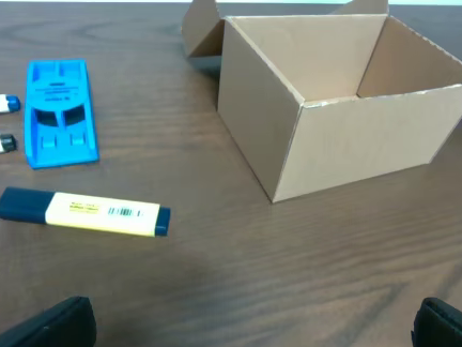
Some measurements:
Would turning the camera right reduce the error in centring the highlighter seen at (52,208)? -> no
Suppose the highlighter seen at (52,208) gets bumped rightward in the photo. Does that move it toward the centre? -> yes
